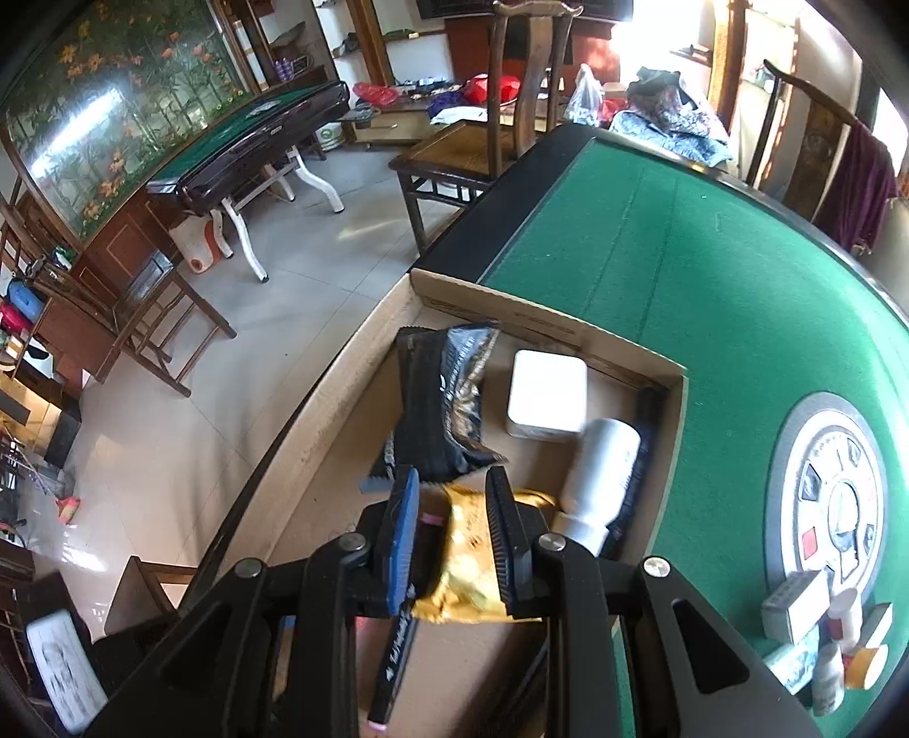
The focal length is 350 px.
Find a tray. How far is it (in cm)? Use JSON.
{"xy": [319, 454], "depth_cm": 21.9}
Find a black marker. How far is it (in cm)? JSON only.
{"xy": [392, 665], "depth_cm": 14.6}
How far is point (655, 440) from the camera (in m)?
0.190
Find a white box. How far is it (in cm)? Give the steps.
Location: (545, 403)
Edge pixels: (510, 390), (587, 398)
Span in pixels = √((587 − 510)² + (398 − 390)²) = 77 px
Physical span ≈ 4.7 cm
Distance from the camera = focal length × physical span ÷ span in pixels = 350 × 4.7 ÷ 77 = 21.4 cm
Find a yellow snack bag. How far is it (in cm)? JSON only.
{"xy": [466, 561], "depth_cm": 15.7}
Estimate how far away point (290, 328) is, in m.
1.348
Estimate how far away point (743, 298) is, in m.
0.244
